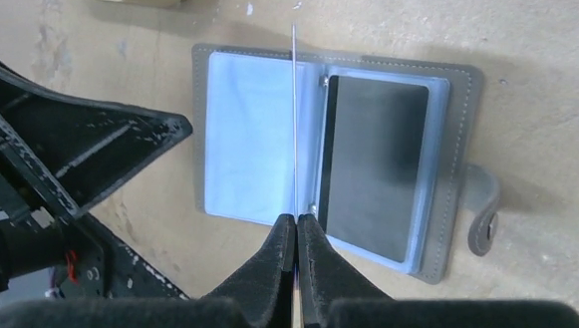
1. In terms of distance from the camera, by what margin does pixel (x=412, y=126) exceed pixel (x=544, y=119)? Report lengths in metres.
0.030
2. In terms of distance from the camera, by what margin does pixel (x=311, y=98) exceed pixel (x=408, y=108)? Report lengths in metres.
0.032
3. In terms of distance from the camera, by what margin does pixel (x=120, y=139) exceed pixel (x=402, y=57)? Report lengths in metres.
0.035
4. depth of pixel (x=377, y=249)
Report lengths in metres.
0.218
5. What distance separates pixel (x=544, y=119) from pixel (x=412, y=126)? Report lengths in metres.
0.054
